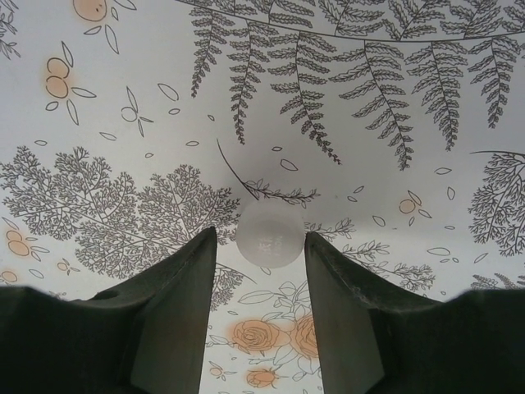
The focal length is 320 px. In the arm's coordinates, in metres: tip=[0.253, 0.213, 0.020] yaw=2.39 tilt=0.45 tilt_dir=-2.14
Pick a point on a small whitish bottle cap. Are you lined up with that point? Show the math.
Small whitish bottle cap: at (269, 238)
Where the gripper would land: (260, 237)
Error right in the picture: about 0.005 m
Error up in the picture: about 0.003 m
Picture right, in the arm's axes = (cos(yaw), sin(yaw)) = (cos(2.39), sin(2.39)) = (-0.731, 0.683)
Picture up, in the arm's axes = (-sin(yaw), cos(yaw)) = (-0.683, -0.731)
Move = error right * picture right + error up * picture up = 0.005 * (-0.731, 0.683) + 0.003 * (-0.683, -0.731) = (-0.006, 0.001) m
New position = tip + move = (0.253, 0.213) + (-0.006, 0.001) = (0.247, 0.214) m
Length of the move = sqrt((-0.006)^2 + 0.001^2) = 0.006 m
Lined up (within 0.02 m)? 0.006 < 0.02, so yes
